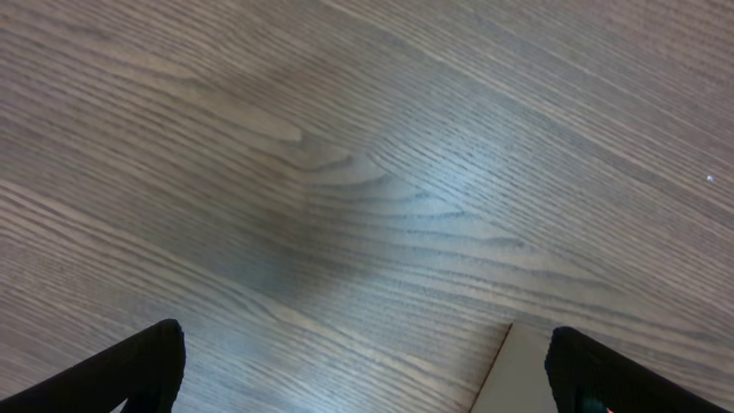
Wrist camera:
Q: Distance from the spot at (392, 289) to the spot at (654, 98) in cm? Reply in plain English.
A: 24.9 cm
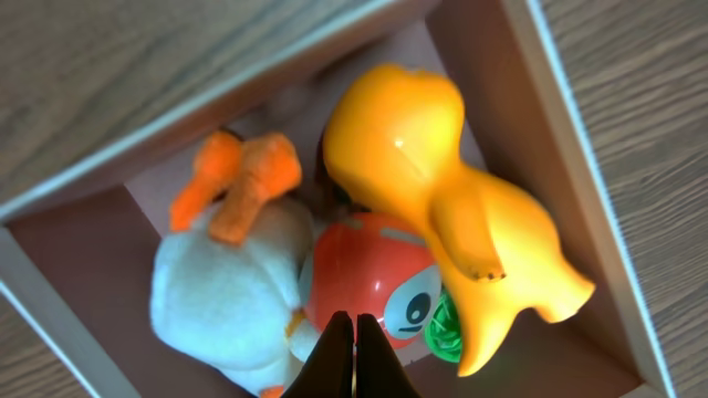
Q: Distance from the spot at (196, 272) to the spot at (247, 87) in cm? Reply in plain English.
A: 7.2 cm
